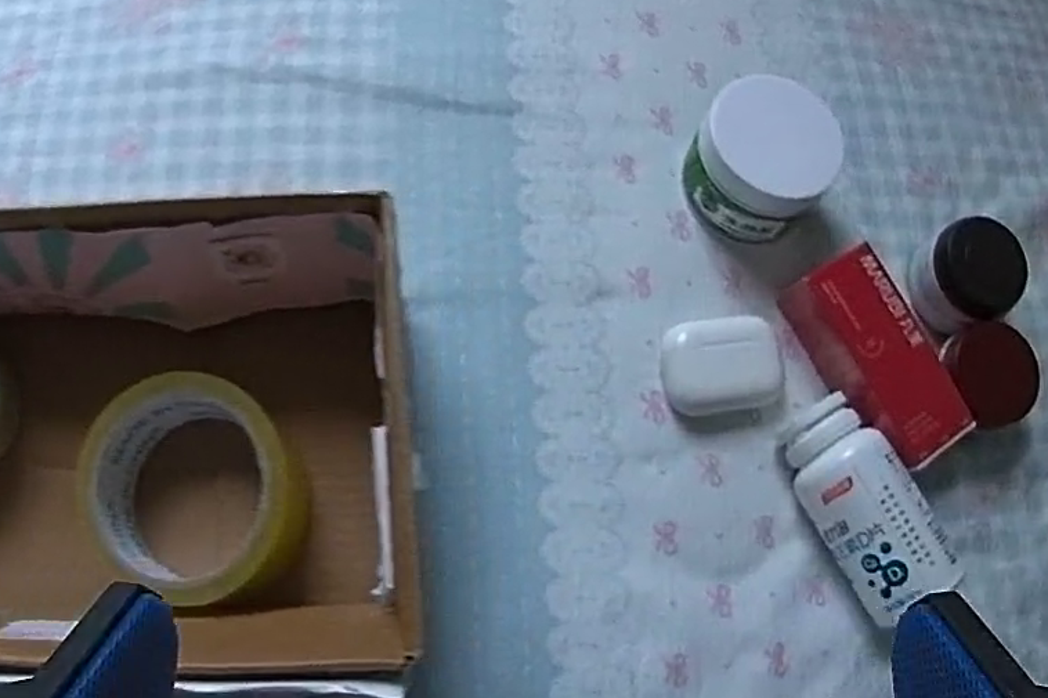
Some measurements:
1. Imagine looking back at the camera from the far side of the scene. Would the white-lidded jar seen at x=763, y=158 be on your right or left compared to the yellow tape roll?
left
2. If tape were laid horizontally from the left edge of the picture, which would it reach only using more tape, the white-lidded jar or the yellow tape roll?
the white-lidded jar
